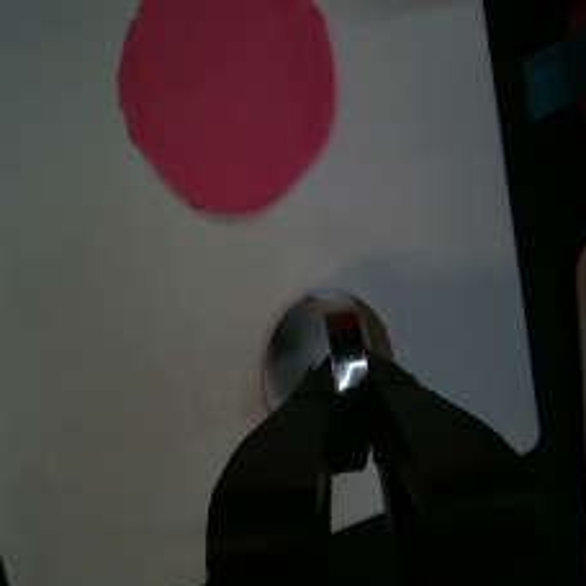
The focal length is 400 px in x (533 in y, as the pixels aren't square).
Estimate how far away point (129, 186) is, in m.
0.184
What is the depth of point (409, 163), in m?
0.206
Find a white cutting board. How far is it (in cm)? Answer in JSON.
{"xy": [134, 322], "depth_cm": 18.7}
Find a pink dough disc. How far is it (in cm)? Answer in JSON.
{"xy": [230, 101], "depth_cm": 18.6}
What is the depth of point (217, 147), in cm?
18.7
